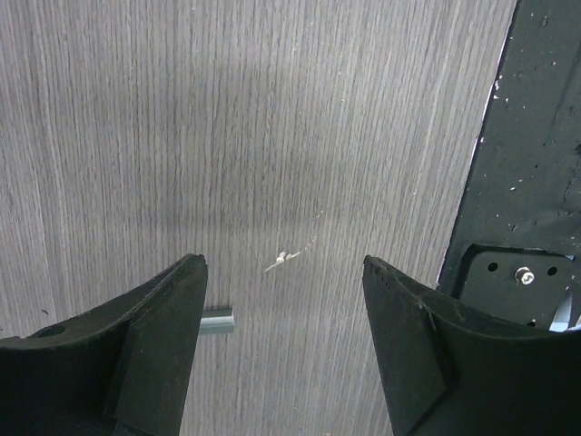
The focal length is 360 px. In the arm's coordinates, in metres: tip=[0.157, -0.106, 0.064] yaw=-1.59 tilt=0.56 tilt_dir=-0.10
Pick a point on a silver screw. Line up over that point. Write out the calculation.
Silver screw: at (523, 274)
Where the gripper would land: (279, 222)
Offset right in the picture ≈ 0.156 m
Offset up in the picture ≈ -0.038 m
Picture right, in the arm's axes = (cos(yaw), sin(yaw)) = (cos(-1.59), sin(-1.59)) = (-0.019, -1.000)
Picture up, in the arm's axes = (-sin(yaw), cos(yaw)) = (1.000, -0.019)
Move = offset right · picture right + offset up · picture up = 0.156 · (-0.019, -1.000) + (-0.038) · (1.000, -0.019) = (-0.041, -0.155) m
Goal = tip + move = (0.157, -0.106) + (-0.041, -0.155) = (0.116, -0.261) m
Length of the move = √((-0.041)² + (-0.155)²) = 0.160 m
Lined up before moving (within 0.02 m)? 0.160 ≥ 0.02, so no
